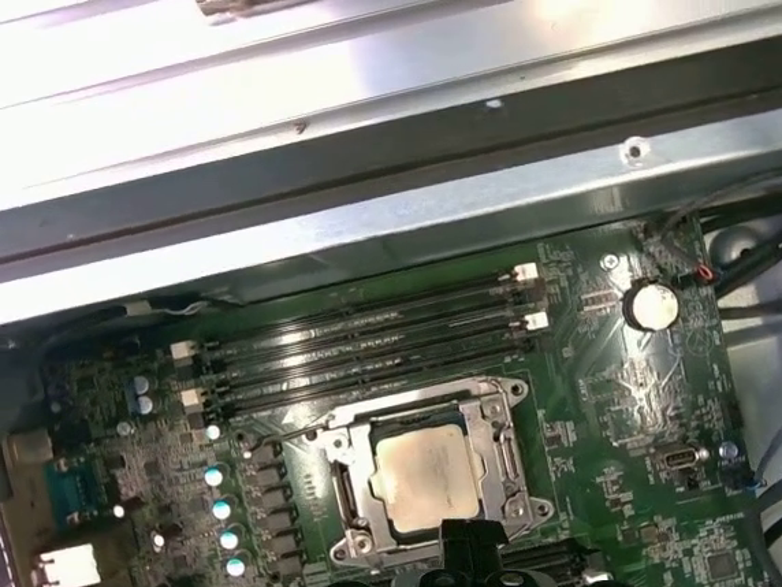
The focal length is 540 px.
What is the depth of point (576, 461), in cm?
24.7
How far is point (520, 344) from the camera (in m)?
0.240
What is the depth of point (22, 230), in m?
0.092
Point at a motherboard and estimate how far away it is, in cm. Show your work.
Position in the image: (265, 452)
Edges: (50, 450), (740, 425)
Size in the image = sqrt((740 - 50)^2 + (450 - 425)^2) = 690 px
Real size: about 29.9 cm
Depth = focal length * real size / size in the image = 540 * 29.9 / 690 = 23.4 cm
